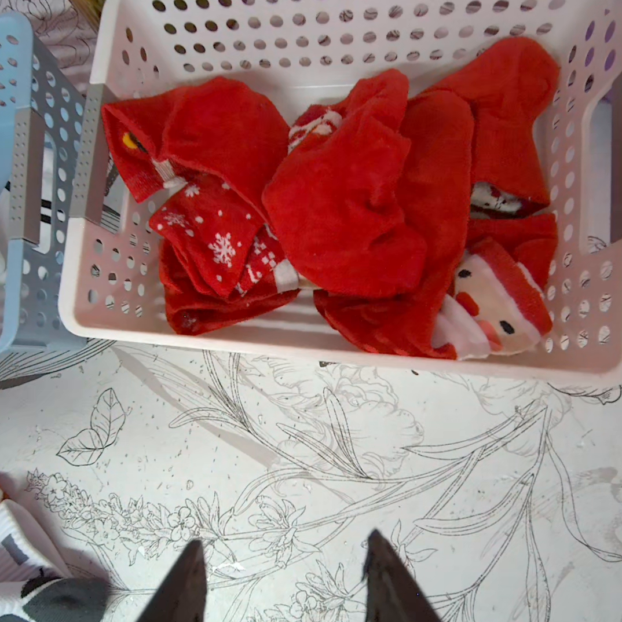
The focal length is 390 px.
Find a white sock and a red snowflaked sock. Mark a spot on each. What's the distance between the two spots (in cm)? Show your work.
White sock: pixel (3, 551), depth ≈ 28.7 cm
Red snowflaked sock: pixel (351, 242), depth ≈ 20.1 cm
Offset in the image plane ≈ 30.8 cm
Depth offset = 28.7 - 20.1 = 8.6 cm
Distance = √(offset in the image plane² + depth offset²) = √(30.8² + 8.6²) = 32.0 cm
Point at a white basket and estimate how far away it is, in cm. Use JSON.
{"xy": [297, 49], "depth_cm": 26.7}
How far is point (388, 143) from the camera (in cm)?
18.6
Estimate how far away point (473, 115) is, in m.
0.23
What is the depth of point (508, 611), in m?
0.24
